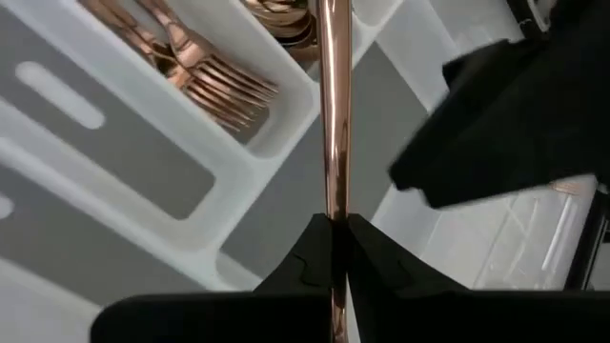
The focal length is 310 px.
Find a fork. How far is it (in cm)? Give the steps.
Pixel: (211, 67)
Edges: (189, 71), (210, 43)
Size in the image = √((210 - 189)² + (71 - 43)²) = 35 px
Actual size ≈ 2.1 cm
Depth = focal length · actual size / size in the image = 310 · 2.1 / 35 = 18.6 cm
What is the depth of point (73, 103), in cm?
15.6
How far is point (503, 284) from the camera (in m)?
0.361
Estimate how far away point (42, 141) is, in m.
0.150
